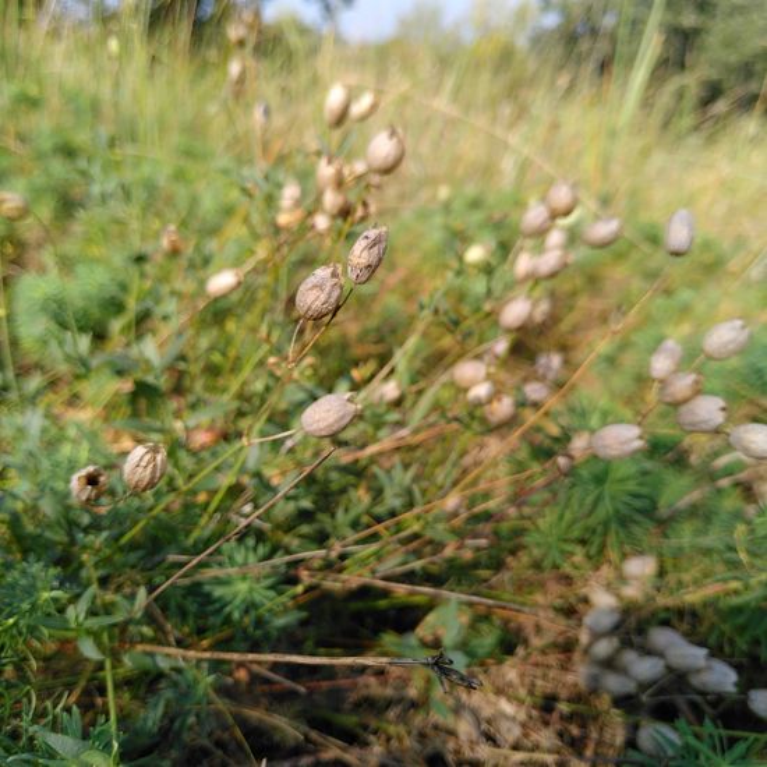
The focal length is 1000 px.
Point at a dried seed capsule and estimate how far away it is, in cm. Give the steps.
Position in the image: (328, 416)
Edges: (301, 427), (356, 405)
Size in pixels = sqrt((356 - 301)**2 + (427 - 405)**2) = 59 px
Physical size ~ 1.4 cm
Distance from the camera = focal length * physical size / size in pixels = 1000 * 1.4 / 59 = 23.7 cm
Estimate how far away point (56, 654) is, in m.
0.289
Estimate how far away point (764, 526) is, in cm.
30.2
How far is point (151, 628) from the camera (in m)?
0.293
